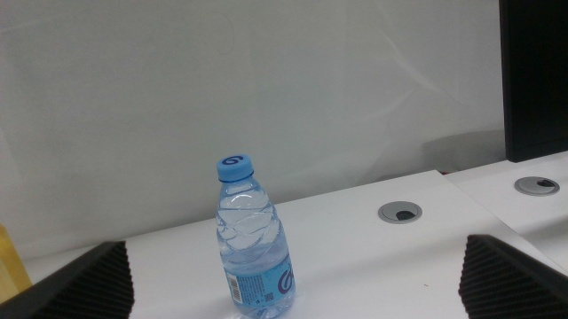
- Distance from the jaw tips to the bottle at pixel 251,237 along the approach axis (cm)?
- 22.4 centimetres
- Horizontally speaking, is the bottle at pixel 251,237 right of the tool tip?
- no
